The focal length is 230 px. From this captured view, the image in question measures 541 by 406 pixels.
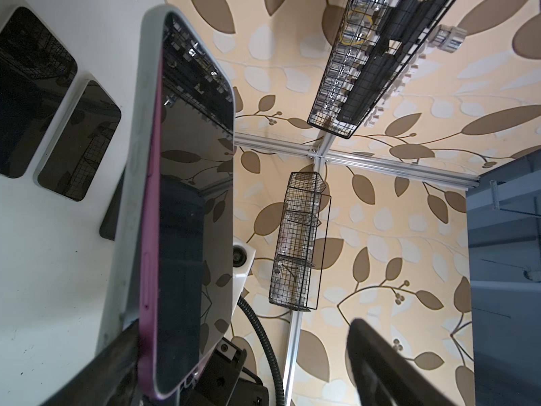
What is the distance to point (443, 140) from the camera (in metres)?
0.705

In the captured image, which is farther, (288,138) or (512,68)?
(288,138)

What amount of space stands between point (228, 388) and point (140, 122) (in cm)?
17.9

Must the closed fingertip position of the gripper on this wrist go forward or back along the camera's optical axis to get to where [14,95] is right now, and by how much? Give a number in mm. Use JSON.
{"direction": "forward", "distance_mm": 106}

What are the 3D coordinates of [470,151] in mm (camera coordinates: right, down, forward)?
(590, -144, 730)

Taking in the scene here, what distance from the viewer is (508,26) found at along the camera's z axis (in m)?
0.417

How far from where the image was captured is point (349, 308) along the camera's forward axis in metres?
0.739

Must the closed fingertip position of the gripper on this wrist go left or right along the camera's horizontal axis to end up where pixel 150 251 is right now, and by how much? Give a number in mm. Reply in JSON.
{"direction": "left", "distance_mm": 37}

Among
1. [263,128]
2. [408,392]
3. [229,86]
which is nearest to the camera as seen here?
[408,392]

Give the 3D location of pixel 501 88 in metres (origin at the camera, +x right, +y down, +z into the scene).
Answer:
(0.483, -0.226, 0.525)

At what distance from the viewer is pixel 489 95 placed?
0.546 metres

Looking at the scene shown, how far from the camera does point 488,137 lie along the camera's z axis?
2.189 feet

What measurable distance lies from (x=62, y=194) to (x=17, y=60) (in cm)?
13.9

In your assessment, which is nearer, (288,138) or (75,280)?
(75,280)

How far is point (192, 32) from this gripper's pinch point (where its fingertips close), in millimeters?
129

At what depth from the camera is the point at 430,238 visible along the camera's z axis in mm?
817

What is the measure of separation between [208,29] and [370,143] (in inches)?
22.45

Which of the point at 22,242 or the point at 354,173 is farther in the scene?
the point at 354,173

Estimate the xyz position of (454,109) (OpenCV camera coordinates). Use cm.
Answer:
(44.5, -21.4, 59.5)

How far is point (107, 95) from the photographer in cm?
30.6

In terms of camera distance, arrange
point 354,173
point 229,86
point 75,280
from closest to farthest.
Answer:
point 229,86 < point 75,280 < point 354,173

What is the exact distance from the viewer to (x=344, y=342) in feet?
2.340

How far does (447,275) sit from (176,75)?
0.958 metres

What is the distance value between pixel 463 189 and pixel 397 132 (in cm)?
38.3

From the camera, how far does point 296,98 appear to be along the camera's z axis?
0.647 metres

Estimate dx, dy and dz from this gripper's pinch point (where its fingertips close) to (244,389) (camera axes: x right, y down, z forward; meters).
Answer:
(-0.018, 0.125, 0.134)

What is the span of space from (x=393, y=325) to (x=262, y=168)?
0.639 meters
